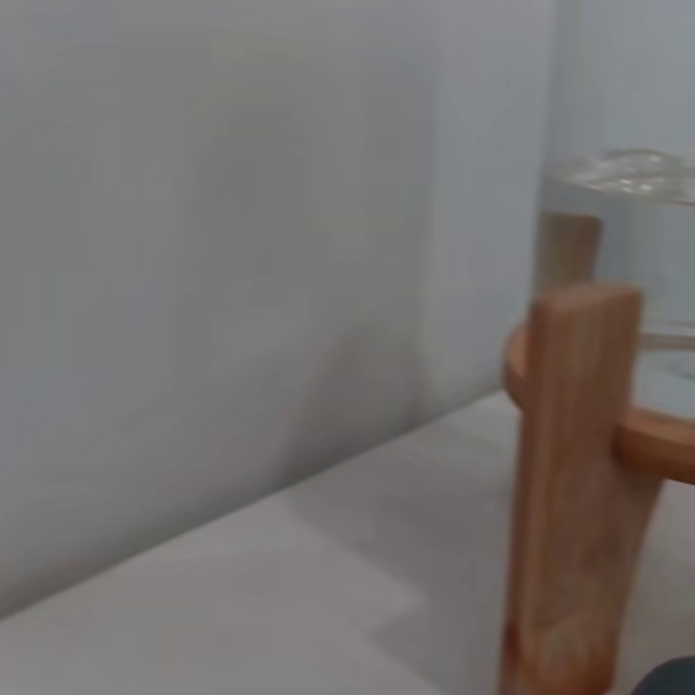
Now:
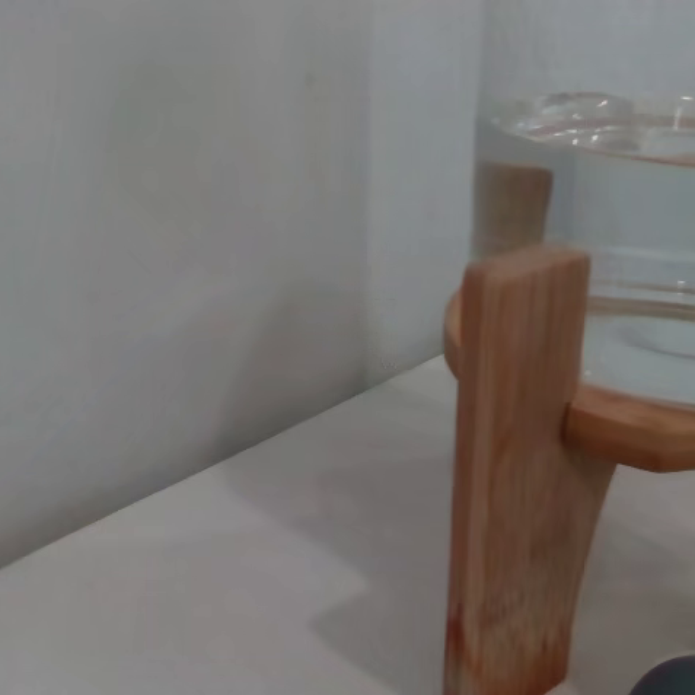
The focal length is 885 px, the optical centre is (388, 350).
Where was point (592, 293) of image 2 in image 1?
[642, 328]
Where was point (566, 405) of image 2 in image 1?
[618, 425]
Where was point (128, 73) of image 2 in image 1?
[221, 129]
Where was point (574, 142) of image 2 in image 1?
[627, 190]
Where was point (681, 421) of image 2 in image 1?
out of view
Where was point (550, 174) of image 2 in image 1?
[600, 222]
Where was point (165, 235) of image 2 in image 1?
[245, 274]
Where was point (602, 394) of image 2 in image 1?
[651, 416]
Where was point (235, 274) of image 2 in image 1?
[304, 312]
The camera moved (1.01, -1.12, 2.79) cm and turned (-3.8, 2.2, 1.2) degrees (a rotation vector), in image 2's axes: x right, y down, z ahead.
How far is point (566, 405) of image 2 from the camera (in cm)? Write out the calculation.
Match in image 1: (618, 425)
Lens distortion: small
Corrected for the turn = (618, 425) rotated by (3.8, -2.2, -1.2) degrees = (582, 361)
Shift in y = 361 - 405 = -44 px
Pixels from centre = 361 - 350 = 11 px
Depth = (focal length × move down - pixels from centre × move ahead) / shift = (885 × (-1.12) - 11 × 2.79) / (-44) = (-991.2 - 30.69) / (-44) = -1021.89 / (-44) = 23.2 cm
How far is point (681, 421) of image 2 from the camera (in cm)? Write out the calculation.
Match in image 1: out of view, so can't triangulate
Depth ≈ 22.7 cm
